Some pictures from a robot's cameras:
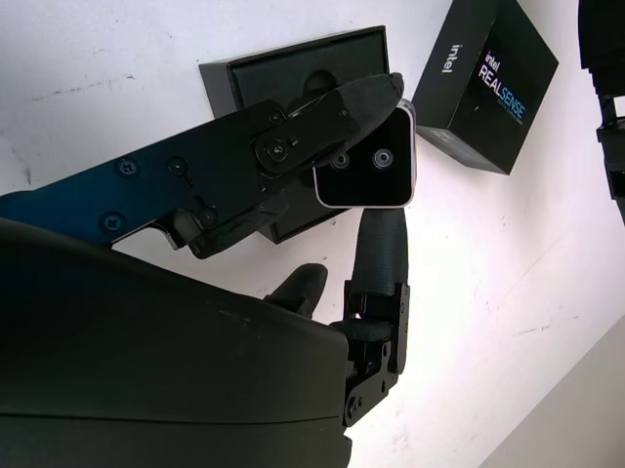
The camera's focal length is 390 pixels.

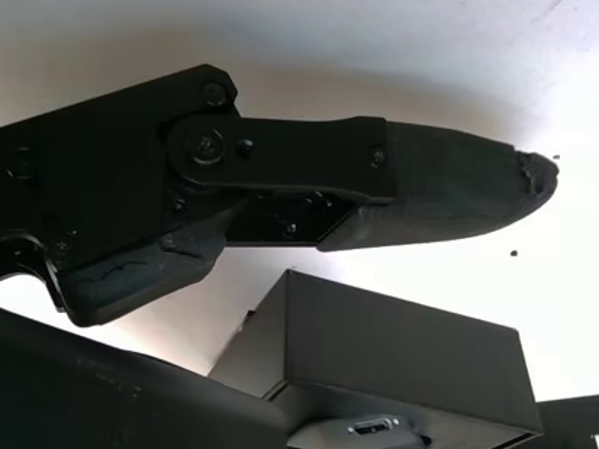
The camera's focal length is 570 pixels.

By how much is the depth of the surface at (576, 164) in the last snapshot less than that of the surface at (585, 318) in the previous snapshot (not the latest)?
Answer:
523 millimetres
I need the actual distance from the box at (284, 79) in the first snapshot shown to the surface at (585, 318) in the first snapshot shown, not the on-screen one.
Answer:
718 millimetres
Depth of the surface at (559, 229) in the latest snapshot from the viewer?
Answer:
158 millimetres
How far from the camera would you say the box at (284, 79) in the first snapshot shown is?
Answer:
172 millimetres
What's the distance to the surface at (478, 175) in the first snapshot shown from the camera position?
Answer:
347 millimetres
